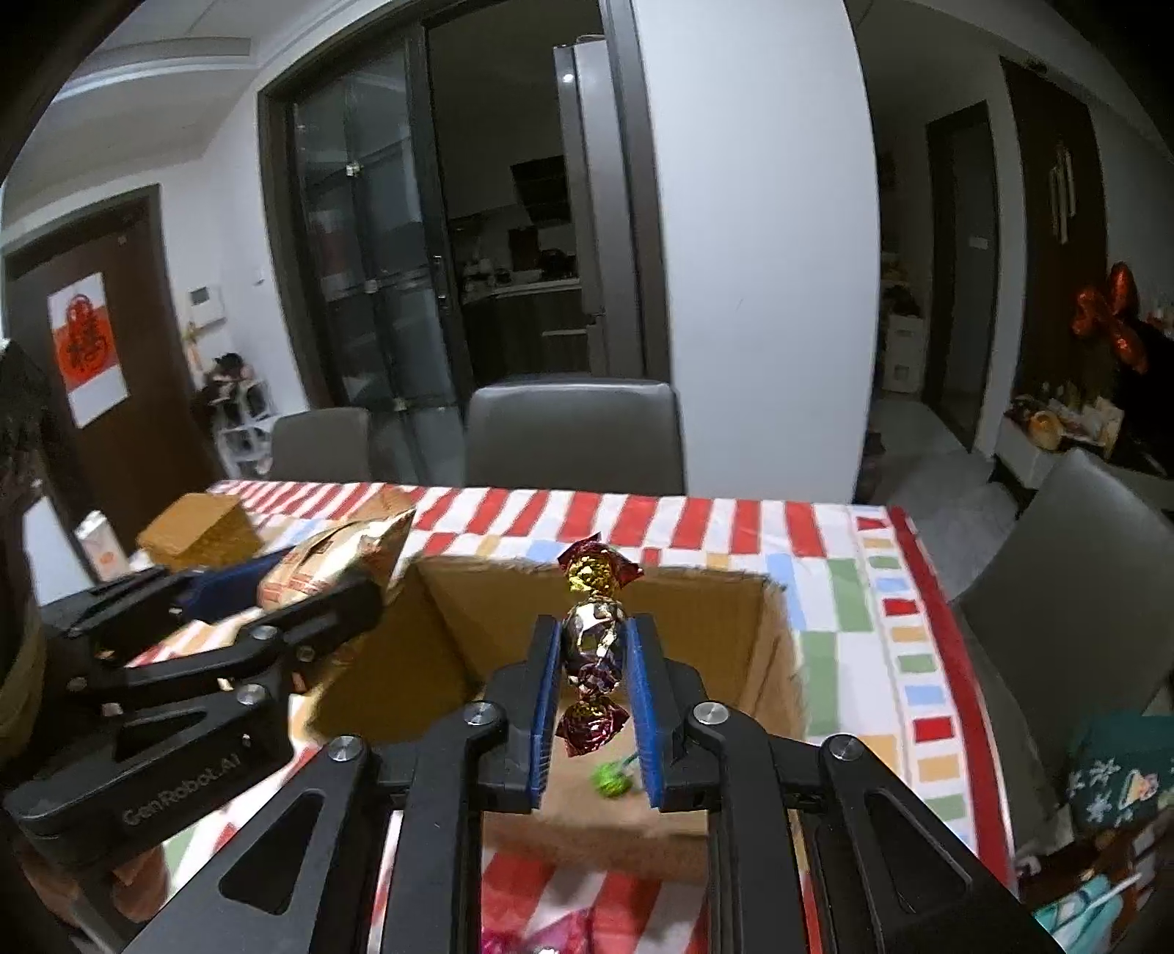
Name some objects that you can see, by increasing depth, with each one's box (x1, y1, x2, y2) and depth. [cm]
green lollipop: [591, 753, 637, 798]; 27.1 cm
open cardboard box: [305, 556, 803, 882]; 31.5 cm
gray chair: [466, 376, 685, 496]; 71.4 cm
gray chair: [267, 407, 372, 482]; 78.5 cm

